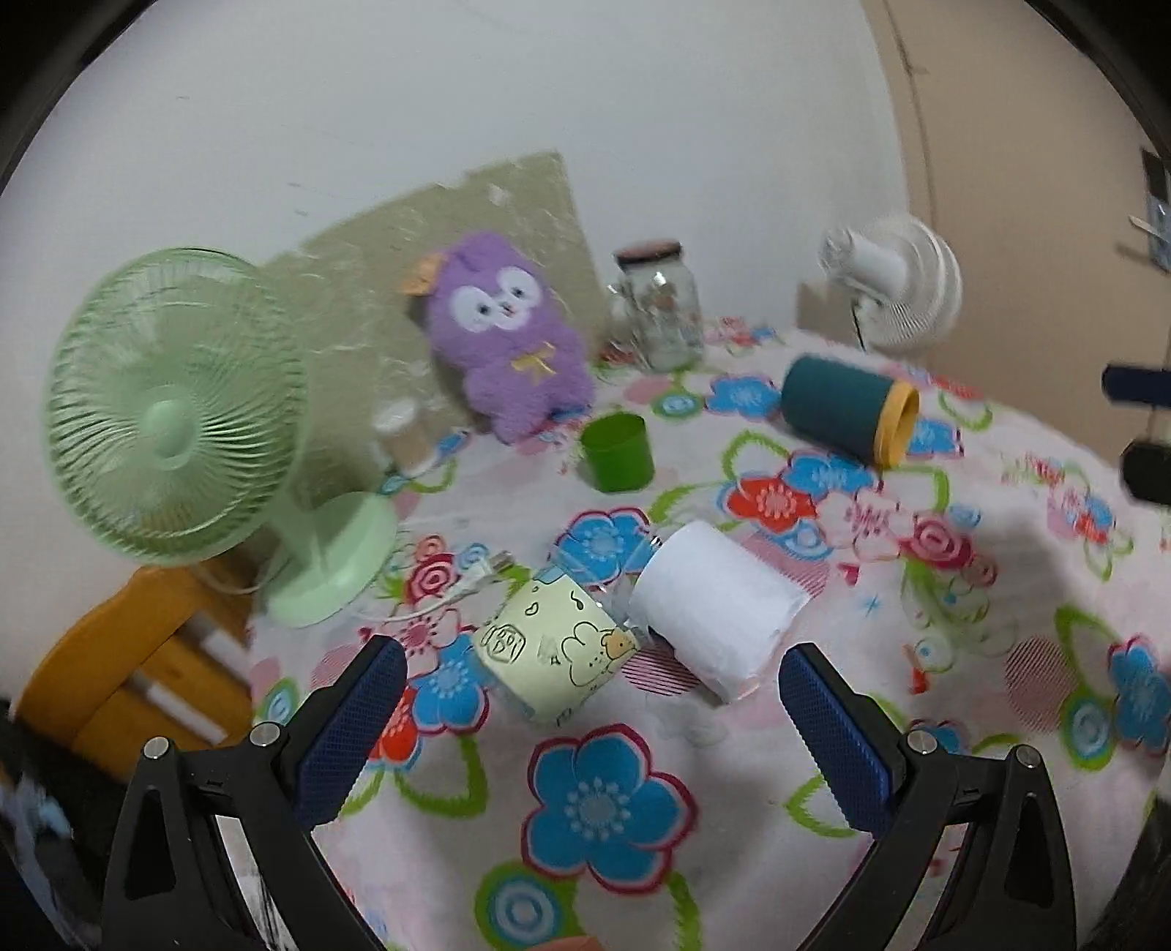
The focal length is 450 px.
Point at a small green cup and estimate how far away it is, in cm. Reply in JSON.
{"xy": [617, 450], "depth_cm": 32.4}
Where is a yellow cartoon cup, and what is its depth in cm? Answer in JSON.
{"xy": [557, 648], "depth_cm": 19.5}
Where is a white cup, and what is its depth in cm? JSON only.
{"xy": [714, 615], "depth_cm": 18.1}
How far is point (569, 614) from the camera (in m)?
0.200
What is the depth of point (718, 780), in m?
0.179
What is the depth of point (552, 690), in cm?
19.2
